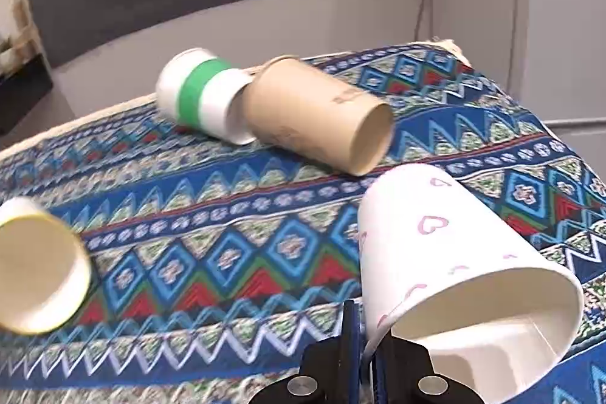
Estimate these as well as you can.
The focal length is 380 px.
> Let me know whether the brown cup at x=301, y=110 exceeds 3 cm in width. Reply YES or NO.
YES
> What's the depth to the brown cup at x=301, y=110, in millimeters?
224 mm
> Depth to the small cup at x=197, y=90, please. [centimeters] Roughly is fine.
26 cm
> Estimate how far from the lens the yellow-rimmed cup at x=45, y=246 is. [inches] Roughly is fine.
6 in
